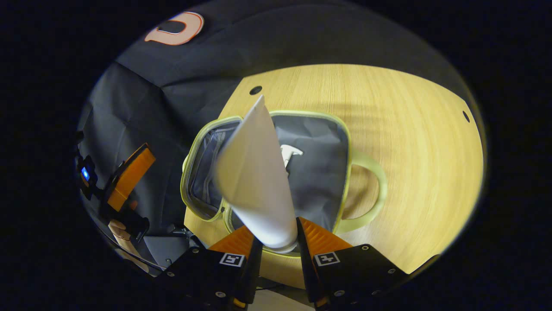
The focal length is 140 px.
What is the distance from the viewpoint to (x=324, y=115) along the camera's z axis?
0.229 meters

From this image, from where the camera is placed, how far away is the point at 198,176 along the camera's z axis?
0.364 meters

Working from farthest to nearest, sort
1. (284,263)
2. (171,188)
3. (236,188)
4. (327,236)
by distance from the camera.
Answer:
1. (171,188)
2. (284,263)
3. (327,236)
4. (236,188)

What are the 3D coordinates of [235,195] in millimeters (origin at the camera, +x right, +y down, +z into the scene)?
(-20, 20, 63)

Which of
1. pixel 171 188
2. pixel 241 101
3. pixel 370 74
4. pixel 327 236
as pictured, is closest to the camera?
pixel 327 236

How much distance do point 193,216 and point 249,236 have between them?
1.423 feet

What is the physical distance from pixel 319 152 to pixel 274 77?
0.392m

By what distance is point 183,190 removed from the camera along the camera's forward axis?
0.325 metres

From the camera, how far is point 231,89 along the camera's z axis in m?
0.602

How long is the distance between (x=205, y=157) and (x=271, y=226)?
14.63 inches

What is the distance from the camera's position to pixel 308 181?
0.254 meters

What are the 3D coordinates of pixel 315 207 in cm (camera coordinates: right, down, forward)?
(7.0, 9.8, 22.8)

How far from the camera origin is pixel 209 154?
0.385 metres

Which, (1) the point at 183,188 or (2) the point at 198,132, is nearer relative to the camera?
(1) the point at 183,188

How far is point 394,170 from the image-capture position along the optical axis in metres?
0.208

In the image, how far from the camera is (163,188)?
61.9 centimetres

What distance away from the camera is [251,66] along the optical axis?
439mm

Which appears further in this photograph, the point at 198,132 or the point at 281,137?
the point at 198,132

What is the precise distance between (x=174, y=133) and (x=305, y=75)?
0.795m

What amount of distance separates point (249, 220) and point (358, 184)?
23.5 cm

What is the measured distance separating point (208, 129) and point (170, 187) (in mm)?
621

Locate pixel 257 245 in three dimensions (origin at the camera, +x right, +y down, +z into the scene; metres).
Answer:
(-0.015, 0.078, 0.090)
